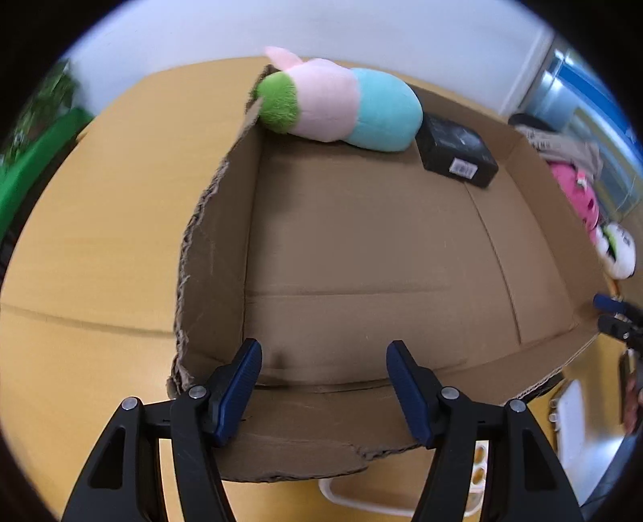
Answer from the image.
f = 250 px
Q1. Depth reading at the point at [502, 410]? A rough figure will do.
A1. 6 cm

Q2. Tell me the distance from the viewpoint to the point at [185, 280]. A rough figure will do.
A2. 9 cm

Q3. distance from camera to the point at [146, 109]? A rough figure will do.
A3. 29 cm

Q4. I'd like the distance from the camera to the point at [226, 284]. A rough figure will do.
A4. 13 cm

